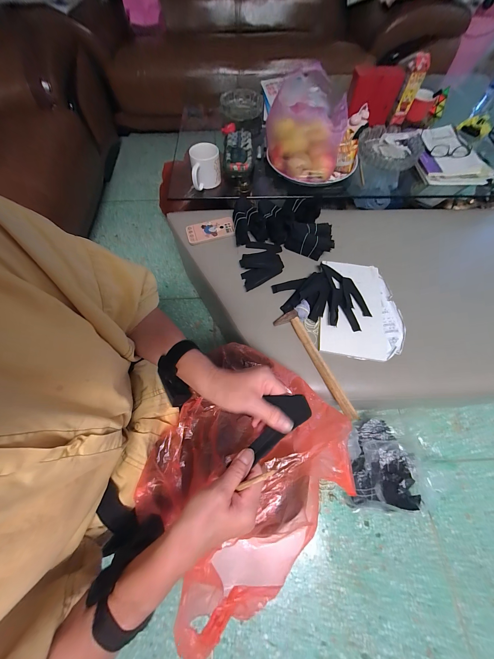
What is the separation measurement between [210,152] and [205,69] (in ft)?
3.18

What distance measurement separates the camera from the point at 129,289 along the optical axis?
12.71 inches

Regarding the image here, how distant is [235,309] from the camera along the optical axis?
27.05 inches

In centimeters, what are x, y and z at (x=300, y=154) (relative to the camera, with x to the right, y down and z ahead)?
(16.8, -54.7, 72.6)

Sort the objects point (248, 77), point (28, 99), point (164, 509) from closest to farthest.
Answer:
point (164, 509) → point (28, 99) → point (248, 77)

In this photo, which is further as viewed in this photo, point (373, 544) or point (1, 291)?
point (373, 544)

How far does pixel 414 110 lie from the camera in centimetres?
89.4

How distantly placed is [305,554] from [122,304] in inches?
35.43

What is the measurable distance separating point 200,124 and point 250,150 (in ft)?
4.70

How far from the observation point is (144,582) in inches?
8.72

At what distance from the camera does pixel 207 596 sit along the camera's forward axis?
1.147 ft

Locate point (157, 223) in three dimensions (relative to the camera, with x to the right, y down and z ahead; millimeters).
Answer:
(-484, -577, 1256)

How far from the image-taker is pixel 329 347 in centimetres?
58.4

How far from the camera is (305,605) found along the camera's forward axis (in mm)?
677

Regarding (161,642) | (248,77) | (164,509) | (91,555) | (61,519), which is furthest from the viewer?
(248,77)

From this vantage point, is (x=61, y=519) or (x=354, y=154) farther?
(x=354, y=154)

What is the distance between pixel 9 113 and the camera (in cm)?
104.8

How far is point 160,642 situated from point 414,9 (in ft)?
8.49

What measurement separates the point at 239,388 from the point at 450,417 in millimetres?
1012

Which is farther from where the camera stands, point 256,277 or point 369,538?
point 369,538

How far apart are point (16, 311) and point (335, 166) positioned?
2.895 feet

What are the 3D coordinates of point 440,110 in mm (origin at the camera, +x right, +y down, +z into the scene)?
(799, -907, 958)

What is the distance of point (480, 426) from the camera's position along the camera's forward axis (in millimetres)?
867
